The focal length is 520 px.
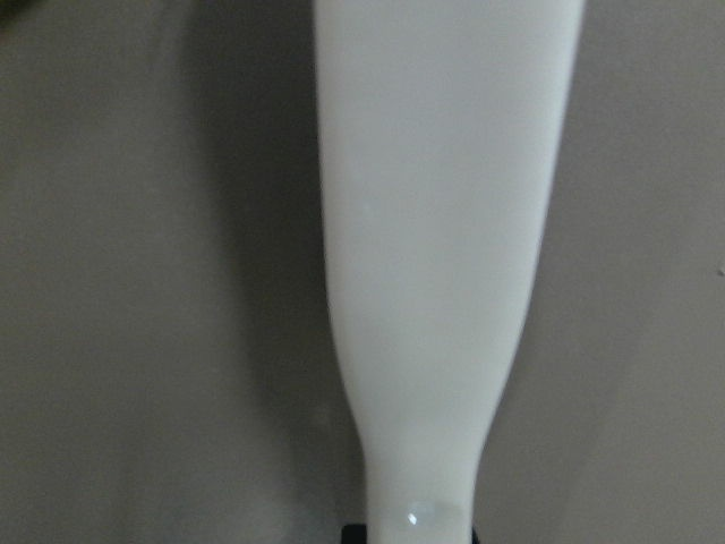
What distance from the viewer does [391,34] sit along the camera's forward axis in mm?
108

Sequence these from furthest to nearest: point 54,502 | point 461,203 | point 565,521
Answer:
point 565,521 → point 54,502 → point 461,203

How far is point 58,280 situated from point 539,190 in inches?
5.04

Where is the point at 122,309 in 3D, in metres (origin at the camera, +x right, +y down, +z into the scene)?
(-0.064, 0.011, 0.140)

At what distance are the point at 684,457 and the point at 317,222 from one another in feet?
0.479

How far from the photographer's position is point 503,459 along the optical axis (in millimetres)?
165

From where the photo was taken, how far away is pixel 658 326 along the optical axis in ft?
0.540

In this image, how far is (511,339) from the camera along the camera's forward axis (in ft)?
0.468

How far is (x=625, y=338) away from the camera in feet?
0.537

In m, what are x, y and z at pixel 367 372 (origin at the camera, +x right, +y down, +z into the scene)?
(0.001, 0.025, 0.127)

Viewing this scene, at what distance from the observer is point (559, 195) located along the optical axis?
151 millimetres

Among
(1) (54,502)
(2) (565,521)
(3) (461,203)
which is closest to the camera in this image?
(3) (461,203)

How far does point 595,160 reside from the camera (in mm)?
151

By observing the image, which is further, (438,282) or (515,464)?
(515,464)

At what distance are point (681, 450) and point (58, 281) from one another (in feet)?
0.649

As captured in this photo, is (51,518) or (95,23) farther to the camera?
(51,518)

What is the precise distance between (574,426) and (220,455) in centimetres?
11.0

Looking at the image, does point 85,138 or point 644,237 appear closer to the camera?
point 85,138

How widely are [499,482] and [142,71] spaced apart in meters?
0.157

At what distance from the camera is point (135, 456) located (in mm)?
147

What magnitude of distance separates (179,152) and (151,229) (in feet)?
0.070

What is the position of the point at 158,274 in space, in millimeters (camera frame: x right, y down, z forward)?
(-55, 1, 139)

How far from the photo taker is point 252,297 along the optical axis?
0.144 m
